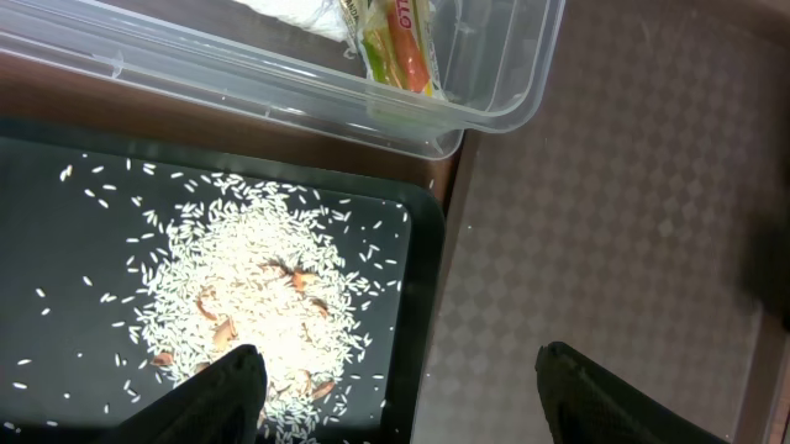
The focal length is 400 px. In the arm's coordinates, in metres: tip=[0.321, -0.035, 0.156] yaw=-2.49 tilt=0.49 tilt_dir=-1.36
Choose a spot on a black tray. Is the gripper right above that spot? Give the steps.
Black tray: pixel (64, 234)
Spot straight below the gripper: (339, 270)
Gap right in the image ≈ -0.153 m
Gap up in the image ≈ 0.022 m
Image right, in the arm's axes = (cos(yaw), sin(yaw)) = (cos(-2.49), sin(-2.49)) = (-0.795, -0.606)
Image up, in the arm's axes = (-sin(yaw), cos(yaw)) = (0.606, -0.795)
Move = gap right * image right + gap up * image up = -0.153 * (-0.795, -0.606) + 0.022 * (0.606, -0.795) = (0.135, 0.075) m
Target = tip + move = (0.321, -0.035) + (0.135, 0.075) = (0.456, 0.040) m
Distance to move = sqrt(0.135^2 + 0.075^2) = 0.154 m
Lined up (within 0.02 m)? 0.154 >= 0.02, so no
